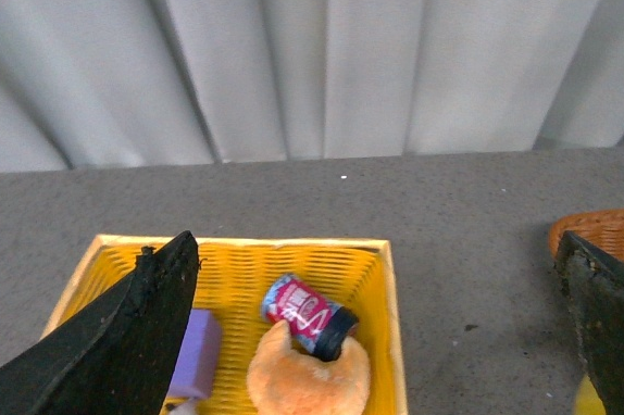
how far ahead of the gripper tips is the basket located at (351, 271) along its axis ~22.4 cm.
